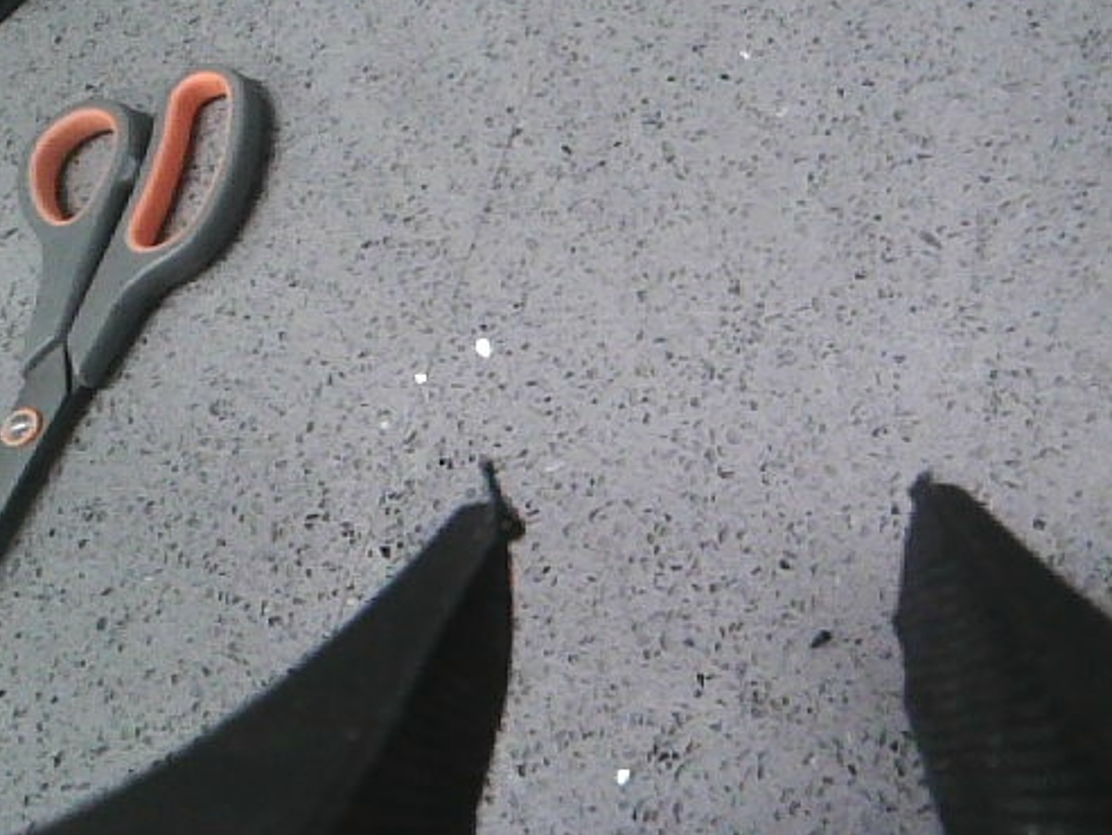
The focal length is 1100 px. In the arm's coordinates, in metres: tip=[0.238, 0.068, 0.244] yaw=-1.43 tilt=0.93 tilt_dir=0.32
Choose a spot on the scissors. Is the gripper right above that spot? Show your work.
Scissors: at (109, 262)
Going straight down, the gripper lands at: (872, 753)
Gap right in the picture ≈ -0.198 m
Gap up in the picture ≈ 0.137 m
Picture right, in the arm's axes = (cos(yaw), sin(yaw)) = (cos(-1.43), sin(-1.43)) = (0.140, -0.990)
Picture up, in the arm's axes = (-sin(yaw), cos(yaw)) = (0.990, 0.140)
Move = gap right * picture right + gap up * picture up = -0.198 * (0.140, -0.990) + 0.137 * (0.990, 0.140) = (0.108, 0.215) m
New position = tip + move = (0.238, 0.068) + (0.108, 0.215) = (0.346, 0.283) m
Distance to move = sqrt(0.108^2 + 0.215^2) = 0.241 m
Lined up (within 0.02 m)? 0.241 >= 0.02, so no
